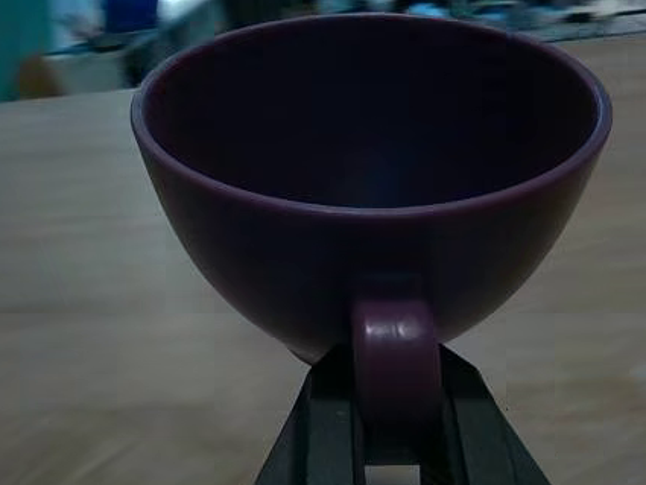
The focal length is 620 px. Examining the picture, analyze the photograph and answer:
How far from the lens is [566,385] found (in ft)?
0.607

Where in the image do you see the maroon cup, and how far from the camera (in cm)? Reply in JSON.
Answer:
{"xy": [368, 175], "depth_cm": 17.9}

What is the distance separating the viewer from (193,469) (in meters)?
0.169

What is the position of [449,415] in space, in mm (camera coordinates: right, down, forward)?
(17, 23, 82)

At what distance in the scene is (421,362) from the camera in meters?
0.082

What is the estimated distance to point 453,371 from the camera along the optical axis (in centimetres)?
9.0

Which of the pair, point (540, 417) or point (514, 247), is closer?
point (514, 247)

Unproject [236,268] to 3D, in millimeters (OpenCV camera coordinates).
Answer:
(-15, 4, 104)

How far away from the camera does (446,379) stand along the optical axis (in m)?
0.088

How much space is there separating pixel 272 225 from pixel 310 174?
0.088 metres

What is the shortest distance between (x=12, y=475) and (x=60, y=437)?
0.055ft

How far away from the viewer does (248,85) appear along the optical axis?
0.162m

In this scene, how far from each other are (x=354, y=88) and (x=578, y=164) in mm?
85

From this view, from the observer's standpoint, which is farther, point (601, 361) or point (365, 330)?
point (601, 361)

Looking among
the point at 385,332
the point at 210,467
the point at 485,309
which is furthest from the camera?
the point at 210,467

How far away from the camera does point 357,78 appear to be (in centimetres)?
17.1

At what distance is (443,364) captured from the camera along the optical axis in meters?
0.092

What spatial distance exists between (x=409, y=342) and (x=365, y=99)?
103 millimetres
